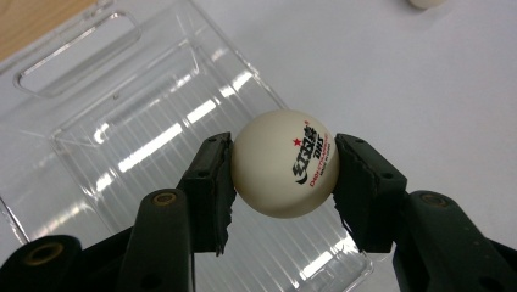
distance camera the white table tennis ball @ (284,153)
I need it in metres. 0.085 metres.
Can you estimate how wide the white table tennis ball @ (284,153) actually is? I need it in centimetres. 3.7 centimetres.
